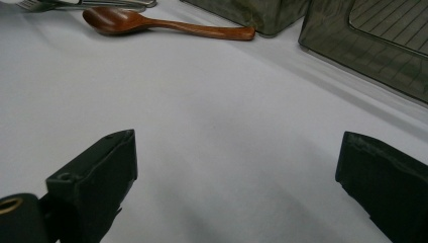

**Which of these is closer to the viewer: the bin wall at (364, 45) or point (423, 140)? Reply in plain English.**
Looks like point (423, 140).

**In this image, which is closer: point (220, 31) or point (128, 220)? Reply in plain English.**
It's point (128, 220).

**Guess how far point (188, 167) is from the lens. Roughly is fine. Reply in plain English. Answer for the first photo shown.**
Roughly 13 centimeters.

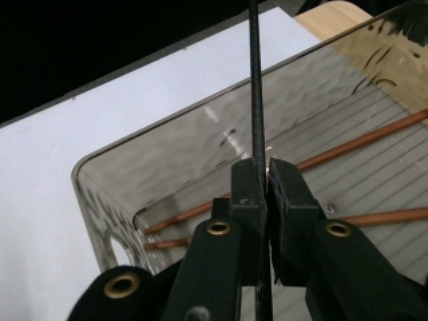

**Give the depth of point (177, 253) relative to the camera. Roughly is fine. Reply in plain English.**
It's 20 centimeters away.

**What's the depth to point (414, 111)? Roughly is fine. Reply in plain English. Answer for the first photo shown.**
15 centimeters from the camera.

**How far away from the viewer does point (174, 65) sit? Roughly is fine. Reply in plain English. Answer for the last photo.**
31 centimeters.

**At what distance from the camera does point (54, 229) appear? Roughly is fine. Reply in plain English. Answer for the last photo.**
23 centimeters from the camera.

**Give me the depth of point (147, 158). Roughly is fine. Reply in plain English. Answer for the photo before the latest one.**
Approximately 14 centimeters.

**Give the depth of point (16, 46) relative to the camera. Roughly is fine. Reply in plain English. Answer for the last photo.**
Estimated at 32 centimeters.

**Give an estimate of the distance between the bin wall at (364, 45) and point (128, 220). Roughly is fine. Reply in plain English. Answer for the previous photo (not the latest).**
About 19 centimeters, straight-line.

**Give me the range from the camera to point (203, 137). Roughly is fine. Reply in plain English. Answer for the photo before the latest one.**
14 centimeters or so.

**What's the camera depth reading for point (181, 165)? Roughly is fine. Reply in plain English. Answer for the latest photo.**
Maybe 21 centimeters.

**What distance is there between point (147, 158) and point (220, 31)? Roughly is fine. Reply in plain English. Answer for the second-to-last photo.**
Somewhere around 14 centimeters.

